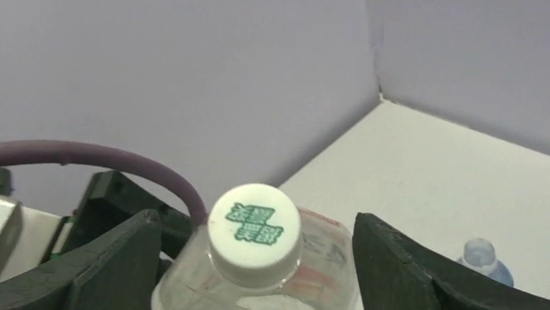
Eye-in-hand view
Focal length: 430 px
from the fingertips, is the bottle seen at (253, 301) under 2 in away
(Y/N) Y
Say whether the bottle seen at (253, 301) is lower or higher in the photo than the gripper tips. lower
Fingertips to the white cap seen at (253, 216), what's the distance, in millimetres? approximately 12 mm
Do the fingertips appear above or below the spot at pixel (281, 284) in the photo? above
